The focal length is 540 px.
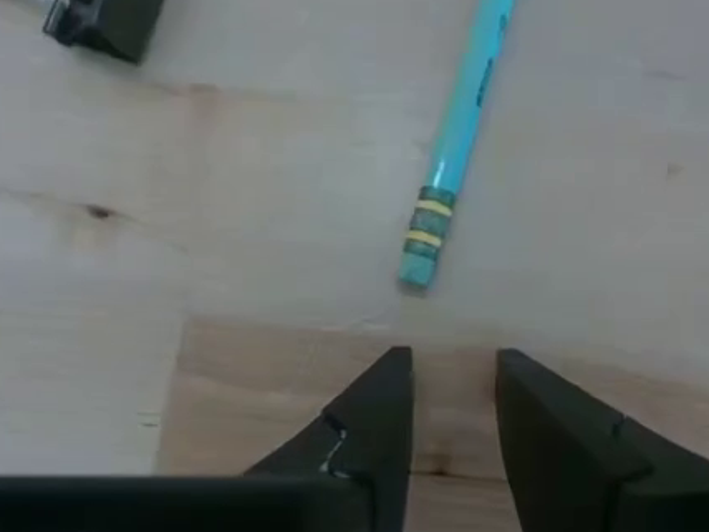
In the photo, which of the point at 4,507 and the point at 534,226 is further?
the point at 534,226

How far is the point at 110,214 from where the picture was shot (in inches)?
4.90

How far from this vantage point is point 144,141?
12.7cm

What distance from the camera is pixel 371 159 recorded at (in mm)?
117

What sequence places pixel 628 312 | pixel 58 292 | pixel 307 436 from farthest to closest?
pixel 58 292 > pixel 628 312 > pixel 307 436

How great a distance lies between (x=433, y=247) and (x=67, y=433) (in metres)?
0.09

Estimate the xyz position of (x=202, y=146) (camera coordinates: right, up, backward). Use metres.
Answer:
(-0.033, 0.027, -0.124)

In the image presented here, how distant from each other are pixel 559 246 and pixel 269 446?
71mm

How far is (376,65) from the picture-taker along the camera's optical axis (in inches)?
4.78

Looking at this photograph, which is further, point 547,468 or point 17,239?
point 17,239

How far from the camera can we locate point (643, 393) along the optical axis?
9.9 centimetres

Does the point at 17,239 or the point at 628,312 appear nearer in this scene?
the point at 628,312

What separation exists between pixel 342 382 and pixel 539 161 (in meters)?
0.06

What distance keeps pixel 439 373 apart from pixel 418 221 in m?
0.03

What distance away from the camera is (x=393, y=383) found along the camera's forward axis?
0.282 feet

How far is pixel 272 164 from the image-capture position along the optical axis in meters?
0.12

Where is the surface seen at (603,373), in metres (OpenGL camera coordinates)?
(0.049, -0.021, -0.101)

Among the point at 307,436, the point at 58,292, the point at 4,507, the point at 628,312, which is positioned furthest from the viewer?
the point at 58,292

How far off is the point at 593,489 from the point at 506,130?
0.08 meters

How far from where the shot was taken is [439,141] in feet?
0.37

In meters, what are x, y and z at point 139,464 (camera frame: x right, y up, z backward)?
(-0.043, -0.040, -0.112)

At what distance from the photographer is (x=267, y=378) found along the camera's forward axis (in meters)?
0.11
